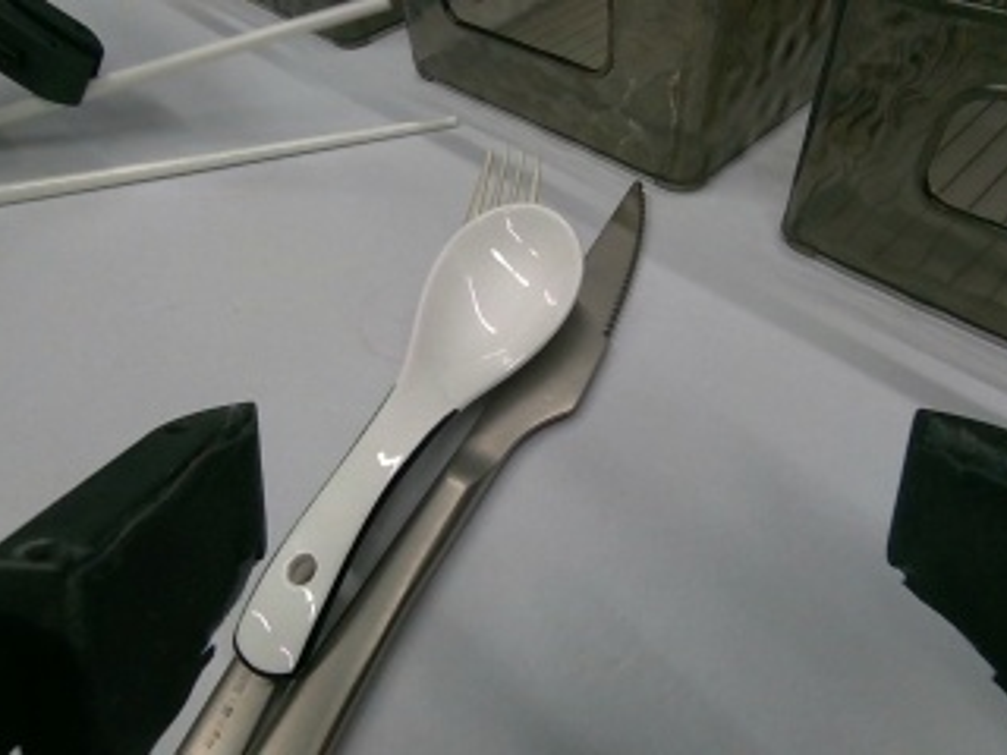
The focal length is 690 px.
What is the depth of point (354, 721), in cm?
13.3
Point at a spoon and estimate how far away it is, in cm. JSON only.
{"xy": [505, 278], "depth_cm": 18.8}
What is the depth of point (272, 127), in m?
0.285
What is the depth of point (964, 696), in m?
0.125
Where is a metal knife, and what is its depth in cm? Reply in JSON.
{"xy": [536, 401], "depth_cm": 17.9}
